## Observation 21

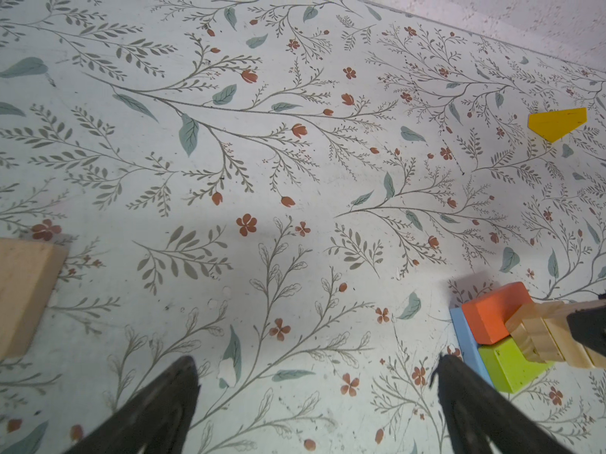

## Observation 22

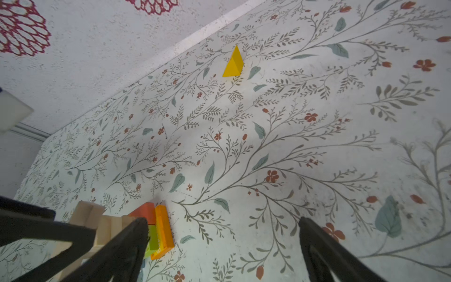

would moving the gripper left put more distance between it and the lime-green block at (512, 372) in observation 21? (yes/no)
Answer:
Yes.
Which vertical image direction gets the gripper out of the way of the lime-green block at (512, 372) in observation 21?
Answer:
Up.
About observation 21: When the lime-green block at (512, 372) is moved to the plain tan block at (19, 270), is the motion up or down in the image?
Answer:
Up.
